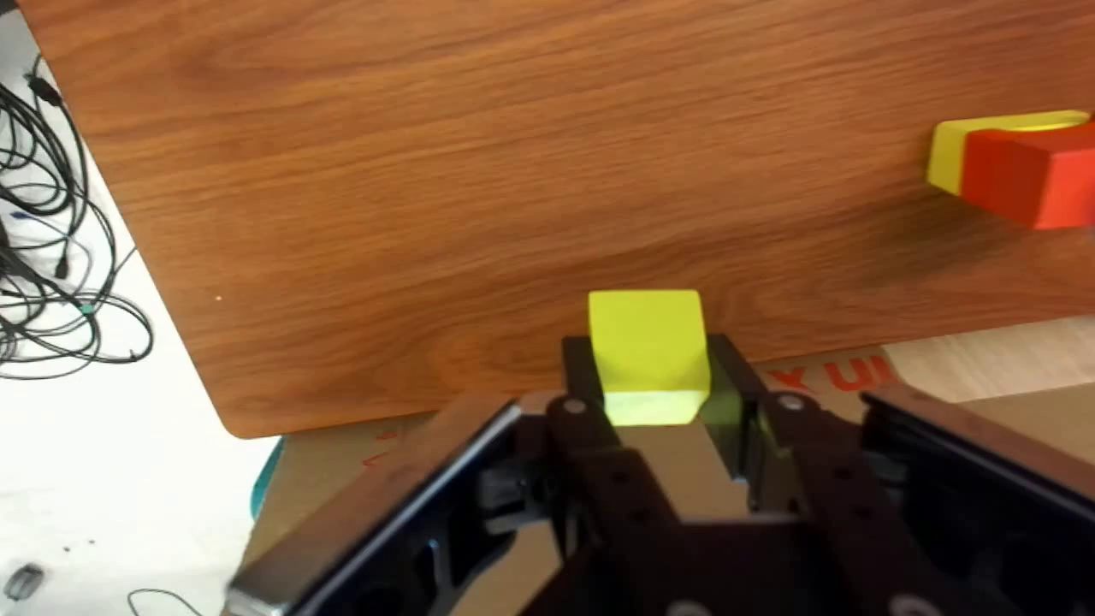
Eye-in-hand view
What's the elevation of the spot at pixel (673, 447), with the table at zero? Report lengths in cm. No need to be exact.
Approximately 3cm.
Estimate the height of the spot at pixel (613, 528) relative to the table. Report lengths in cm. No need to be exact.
Approximately 26cm.
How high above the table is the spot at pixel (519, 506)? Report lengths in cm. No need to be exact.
Approximately 23cm.
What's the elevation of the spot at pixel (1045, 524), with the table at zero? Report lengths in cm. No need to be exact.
Approximately 25cm.
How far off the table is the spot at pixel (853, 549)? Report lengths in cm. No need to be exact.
Approximately 27cm.
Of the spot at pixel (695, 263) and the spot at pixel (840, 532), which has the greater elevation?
The spot at pixel (840, 532).
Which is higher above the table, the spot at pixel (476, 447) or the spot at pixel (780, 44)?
The spot at pixel (476, 447).
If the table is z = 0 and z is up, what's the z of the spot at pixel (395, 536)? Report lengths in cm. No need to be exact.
Approximately 26cm.
